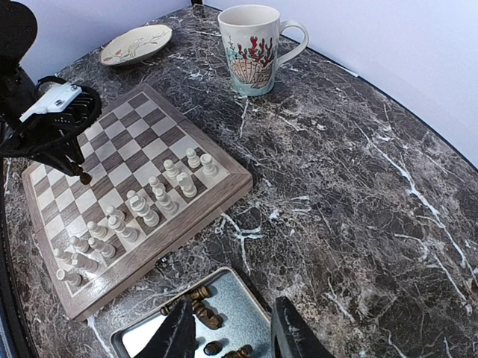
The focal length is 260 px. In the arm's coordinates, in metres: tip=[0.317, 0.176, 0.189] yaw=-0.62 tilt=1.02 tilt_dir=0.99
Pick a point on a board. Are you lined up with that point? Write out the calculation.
Board: at (142, 132)
Spot straight below the gripper: (245, 320)
Error right in the image: about -0.147 m
Error up in the image: about 0.252 m
Image right, in the arm's axes = (cos(yaw), sin(yaw)) = (cos(-0.62), sin(-0.62)) = (0.814, -0.581)
Image up, in the arm's axes = (-sin(yaw), cos(yaw)) = (0.581, 0.814)
Move = error right * image right + error up * image up = -0.147 * (0.814, -0.581) + 0.252 * (0.581, 0.814) = (0.027, 0.291) m
New position = tip + move = (0.317, 0.176) + (0.027, 0.291) = (0.344, 0.467) m
Distance to move = sqrt(0.027^2 + 0.291^2) = 0.292 m
Lined up (within 0.02 m)? 0.292 >= 0.02, so no
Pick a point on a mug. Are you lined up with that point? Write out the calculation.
Mug: at (251, 29)
Spot straight below the gripper: (245, 320)
Error right in the image: about 0.024 m
Error up in the image: about 0.329 m
Image right, in the arm's axes = (cos(yaw), sin(yaw)) = (cos(-0.62), sin(-0.62)) = (0.814, -0.581)
Image up, in the arm's axes = (-sin(yaw), cos(yaw)) = (0.581, 0.814)
Move = error right * image right + error up * image up = 0.024 * (0.814, -0.581) + 0.329 * (0.581, 0.814) = (0.211, 0.254) m
New position = tip + move = (0.317, 0.176) + (0.211, 0.254) = (0.528, 0.430) m
Distance to move = sqrt(0.211^2 + 0.254^2) = 0.330 m
Lined up (within 0.02 m)? 0.330 >= 0.02, so no
